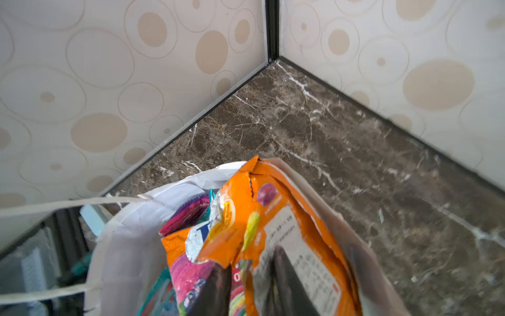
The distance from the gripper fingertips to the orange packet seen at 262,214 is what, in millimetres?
23

